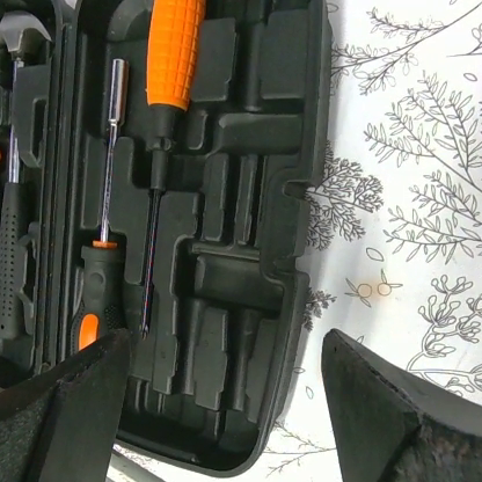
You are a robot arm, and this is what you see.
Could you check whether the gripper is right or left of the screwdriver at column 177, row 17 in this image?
right

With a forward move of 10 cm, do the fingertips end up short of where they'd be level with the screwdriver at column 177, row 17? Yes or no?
yes

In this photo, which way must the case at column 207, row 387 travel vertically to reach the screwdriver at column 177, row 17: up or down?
up

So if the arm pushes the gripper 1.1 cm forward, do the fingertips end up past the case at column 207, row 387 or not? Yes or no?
no

